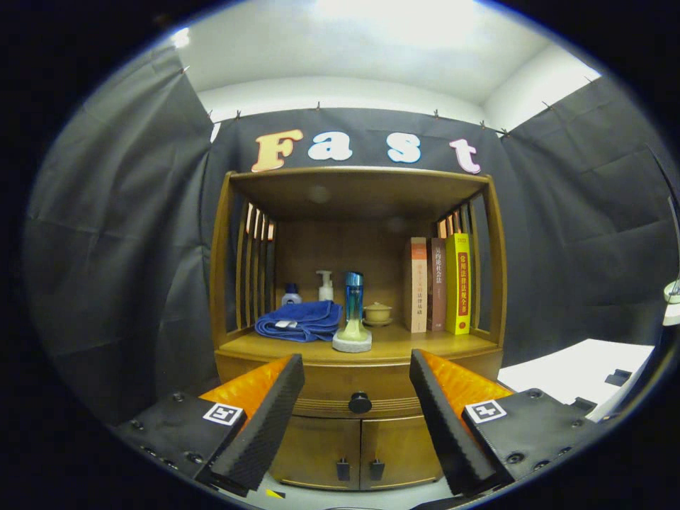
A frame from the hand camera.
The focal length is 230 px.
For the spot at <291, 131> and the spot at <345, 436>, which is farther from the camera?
spot at <291, 131>

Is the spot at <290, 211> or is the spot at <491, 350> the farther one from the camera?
spot at <290, 211>

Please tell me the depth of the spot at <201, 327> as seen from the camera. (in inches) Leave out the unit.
37.3

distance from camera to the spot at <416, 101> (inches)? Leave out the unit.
49.8

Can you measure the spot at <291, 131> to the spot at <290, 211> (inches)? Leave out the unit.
35.1

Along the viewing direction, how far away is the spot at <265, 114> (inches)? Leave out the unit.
49.6

